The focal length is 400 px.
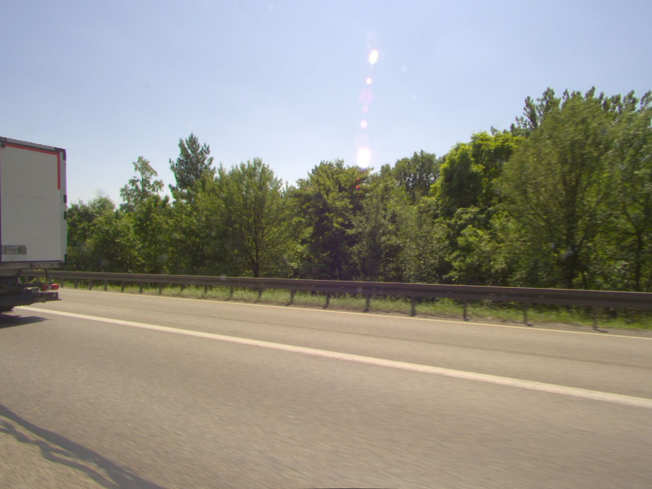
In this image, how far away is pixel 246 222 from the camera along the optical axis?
79.2 feet

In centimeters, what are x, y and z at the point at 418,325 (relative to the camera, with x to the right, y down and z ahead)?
(195, 164, 830)

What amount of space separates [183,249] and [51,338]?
16.5m

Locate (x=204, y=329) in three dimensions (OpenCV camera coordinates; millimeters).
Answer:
(-2440, 1640, 8168)

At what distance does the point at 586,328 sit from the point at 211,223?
16991mm

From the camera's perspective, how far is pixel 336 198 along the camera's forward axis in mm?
20937

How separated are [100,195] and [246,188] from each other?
767 inches

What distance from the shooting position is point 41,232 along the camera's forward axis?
9.22m

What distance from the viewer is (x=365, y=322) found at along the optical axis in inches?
347

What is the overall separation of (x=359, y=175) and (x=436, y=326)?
16204mm

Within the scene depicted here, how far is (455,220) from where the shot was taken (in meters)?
19.2

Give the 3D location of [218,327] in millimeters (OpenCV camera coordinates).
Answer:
(-2232, 1652, 8413)

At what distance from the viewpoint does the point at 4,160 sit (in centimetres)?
868

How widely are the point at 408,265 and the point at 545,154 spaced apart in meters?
9.06

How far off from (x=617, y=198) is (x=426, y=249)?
8935mm

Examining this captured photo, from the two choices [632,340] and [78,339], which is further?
[78,339]

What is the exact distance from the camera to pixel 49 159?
9.37 metres

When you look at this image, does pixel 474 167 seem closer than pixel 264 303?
No

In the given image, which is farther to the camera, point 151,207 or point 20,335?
point 151,207

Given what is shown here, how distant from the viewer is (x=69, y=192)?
9.69m

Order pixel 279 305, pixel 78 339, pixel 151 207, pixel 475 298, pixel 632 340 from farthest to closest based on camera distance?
pixel 151 207
pixel 279 305
pixel 475 298
pixel 78 339
pixel 632 340

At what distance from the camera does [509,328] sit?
778 cm

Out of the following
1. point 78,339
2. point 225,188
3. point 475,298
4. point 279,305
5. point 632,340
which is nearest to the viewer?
point 632,340
